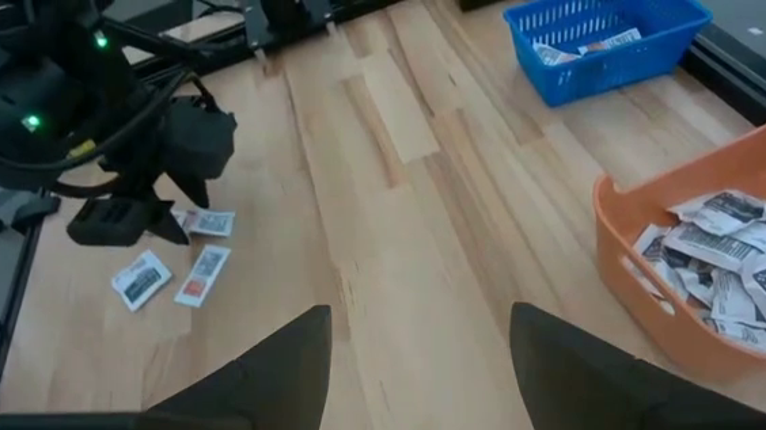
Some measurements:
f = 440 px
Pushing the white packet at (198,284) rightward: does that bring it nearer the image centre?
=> yes
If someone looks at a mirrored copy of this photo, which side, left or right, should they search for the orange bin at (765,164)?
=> left
